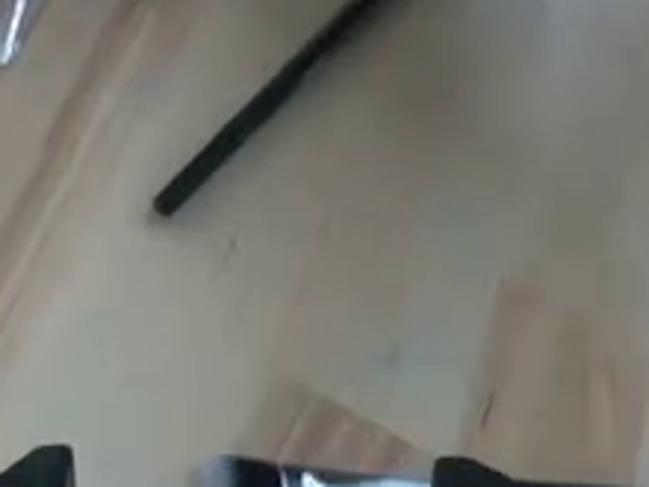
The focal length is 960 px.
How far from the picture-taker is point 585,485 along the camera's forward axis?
210mm

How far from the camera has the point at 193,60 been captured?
0.21 metres

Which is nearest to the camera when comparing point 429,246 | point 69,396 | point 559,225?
point 69,396

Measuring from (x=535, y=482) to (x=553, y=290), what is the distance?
0.05m

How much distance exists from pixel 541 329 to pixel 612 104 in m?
0.07

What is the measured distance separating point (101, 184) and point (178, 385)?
0.04 metres

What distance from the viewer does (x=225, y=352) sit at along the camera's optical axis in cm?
18.5

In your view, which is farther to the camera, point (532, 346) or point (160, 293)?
point (532, 346)

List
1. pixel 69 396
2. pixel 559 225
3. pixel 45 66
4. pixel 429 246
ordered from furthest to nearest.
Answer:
pixel 559 225 → pixel 429 246 → pixel 45 66 → pixel 69 396

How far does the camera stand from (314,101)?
221mm

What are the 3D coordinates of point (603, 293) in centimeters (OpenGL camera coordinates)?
(6.4, -1.2, -23.6)

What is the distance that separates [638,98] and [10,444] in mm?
190

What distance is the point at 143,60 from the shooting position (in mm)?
205

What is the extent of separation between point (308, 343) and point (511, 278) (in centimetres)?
5.6

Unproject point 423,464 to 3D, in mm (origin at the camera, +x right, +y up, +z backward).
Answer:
(19, -45, -195)

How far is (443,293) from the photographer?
21.5 centimetres

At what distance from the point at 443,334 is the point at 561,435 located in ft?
0.11

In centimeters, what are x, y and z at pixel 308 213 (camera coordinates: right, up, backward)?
(-0.4, 0.6, -20.8)

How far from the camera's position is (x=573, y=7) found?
27.5cm

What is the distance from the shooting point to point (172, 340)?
0.595ft

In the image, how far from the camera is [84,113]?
19.3 centimetres

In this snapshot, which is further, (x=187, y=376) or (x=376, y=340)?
(x=376, y=340)
